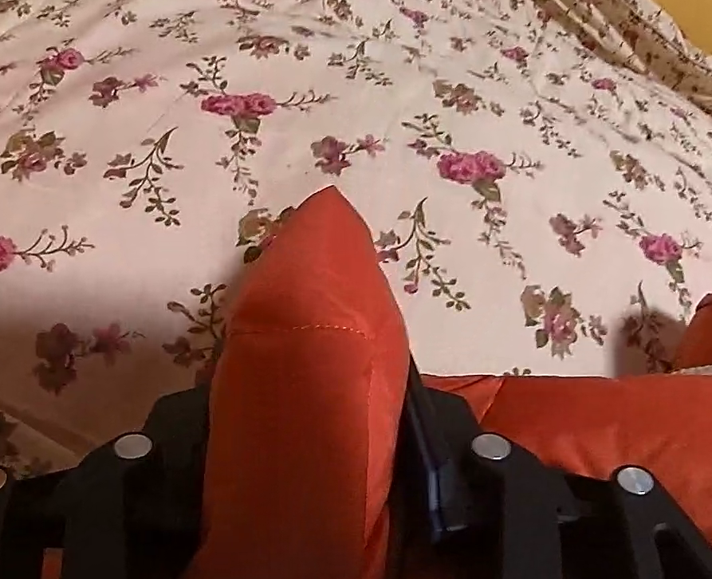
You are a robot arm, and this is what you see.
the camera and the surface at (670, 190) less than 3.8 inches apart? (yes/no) no
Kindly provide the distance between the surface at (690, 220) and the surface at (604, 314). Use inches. 4 inches
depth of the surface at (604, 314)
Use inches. 7 inches
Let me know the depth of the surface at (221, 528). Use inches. 3 inches
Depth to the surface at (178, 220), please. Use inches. 6 inches
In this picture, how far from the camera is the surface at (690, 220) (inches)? 9 inches
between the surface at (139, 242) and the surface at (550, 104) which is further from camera the surface at (550, 104)
